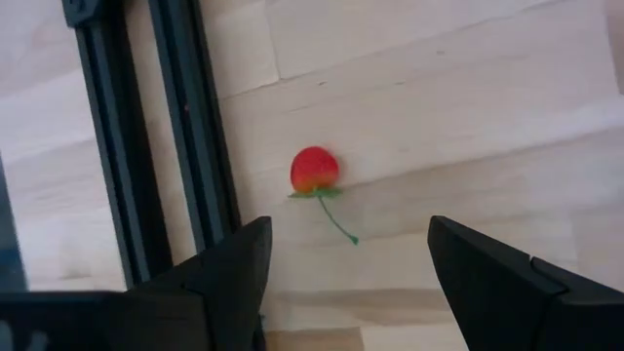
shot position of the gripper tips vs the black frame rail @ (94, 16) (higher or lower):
lower
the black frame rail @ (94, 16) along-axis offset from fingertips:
0.11 meters
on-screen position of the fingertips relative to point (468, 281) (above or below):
above
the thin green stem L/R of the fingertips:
right
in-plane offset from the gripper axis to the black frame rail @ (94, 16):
0.14 meters left and 0.08 meters up
